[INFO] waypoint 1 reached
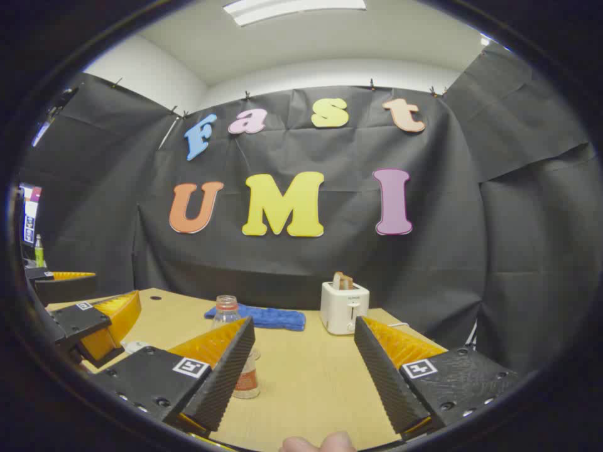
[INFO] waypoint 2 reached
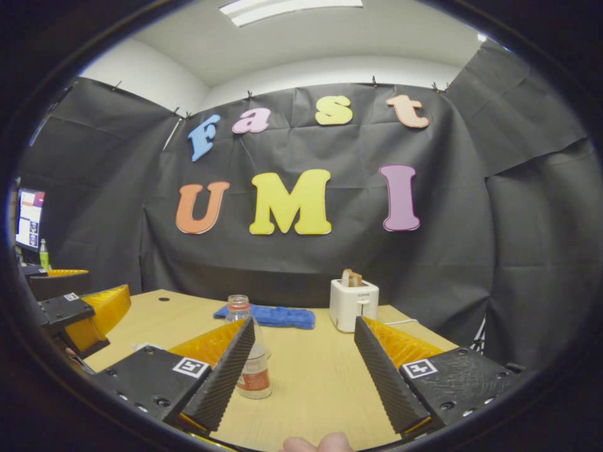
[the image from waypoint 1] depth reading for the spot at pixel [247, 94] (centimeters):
117
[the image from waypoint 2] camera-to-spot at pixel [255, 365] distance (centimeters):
22
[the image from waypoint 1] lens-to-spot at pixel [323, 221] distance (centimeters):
82
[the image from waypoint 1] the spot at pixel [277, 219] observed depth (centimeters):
87
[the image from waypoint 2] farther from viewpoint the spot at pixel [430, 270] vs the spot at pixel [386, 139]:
spot at pixel [386, 139]
